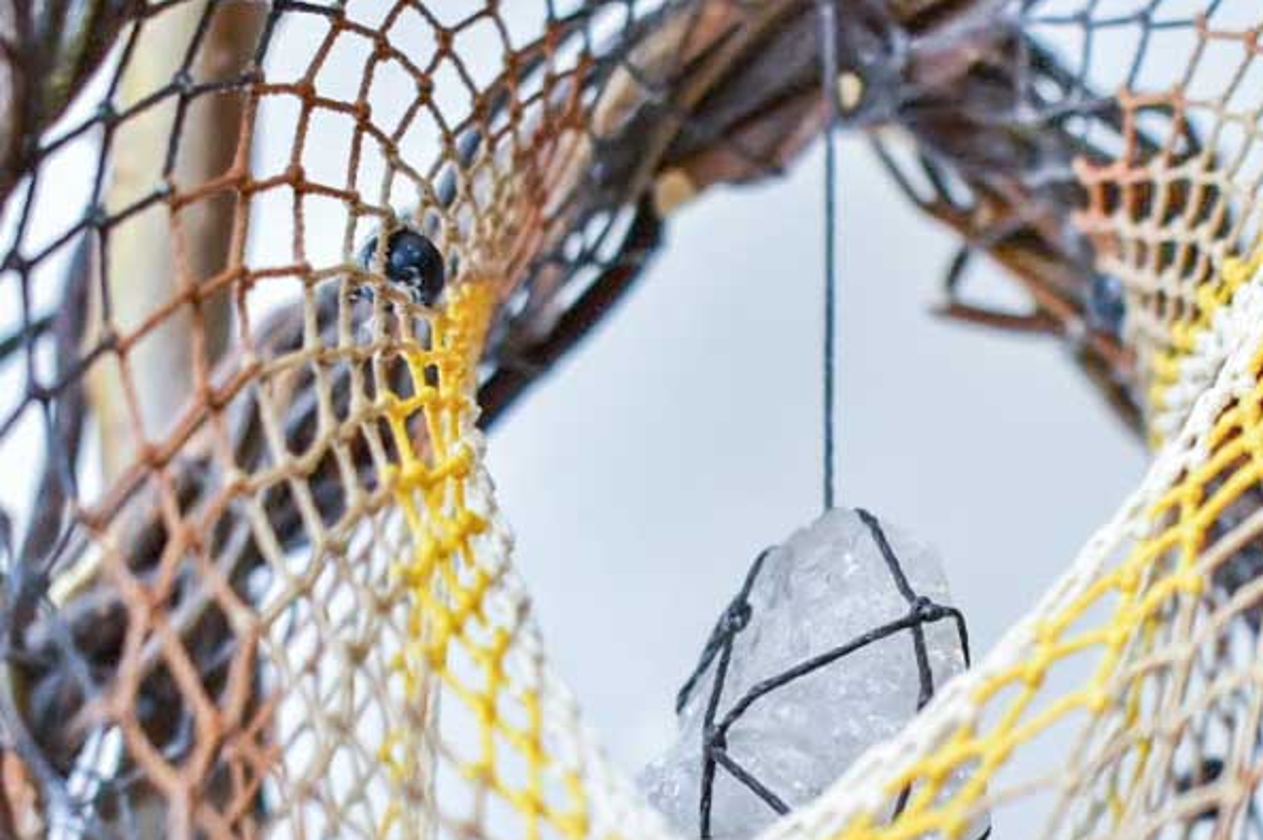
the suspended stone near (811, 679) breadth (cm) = 3.5
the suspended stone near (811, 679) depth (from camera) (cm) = 36.6
